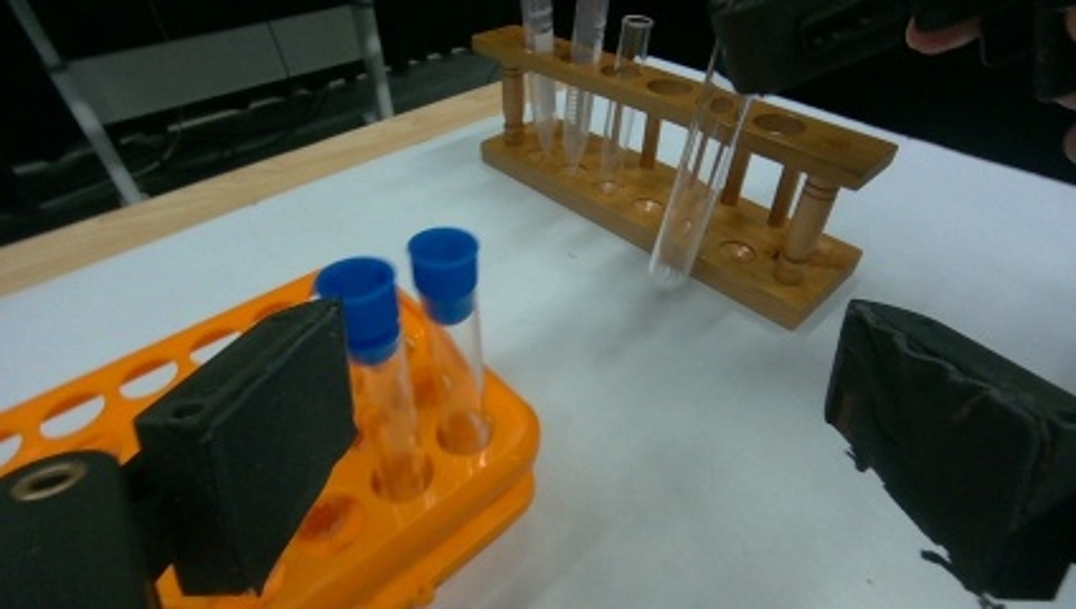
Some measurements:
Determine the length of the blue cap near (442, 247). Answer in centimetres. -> 2.2cm end to end.
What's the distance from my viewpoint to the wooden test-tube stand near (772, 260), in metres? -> It's 0.284m away.
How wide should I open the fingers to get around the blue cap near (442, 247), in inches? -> 0.5in, roughly.
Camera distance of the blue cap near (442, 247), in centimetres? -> 12.7cm or so.
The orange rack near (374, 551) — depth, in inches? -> That's 5.6in.
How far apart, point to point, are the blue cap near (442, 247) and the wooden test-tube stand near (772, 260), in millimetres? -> Somewhere around 212mm.
